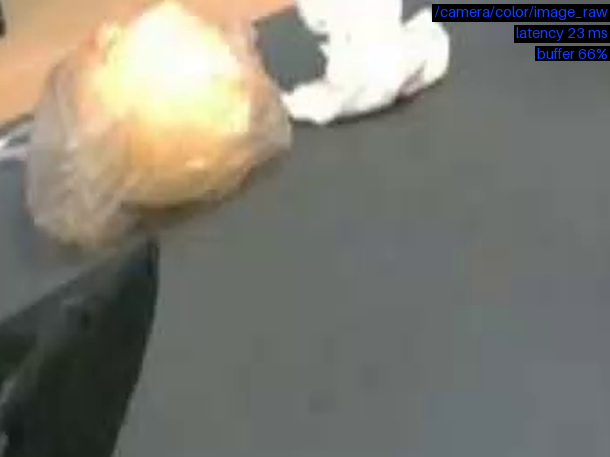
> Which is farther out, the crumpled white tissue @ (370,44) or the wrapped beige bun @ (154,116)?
the crumpled white tissue
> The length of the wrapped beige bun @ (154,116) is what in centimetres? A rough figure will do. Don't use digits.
ten centimetres
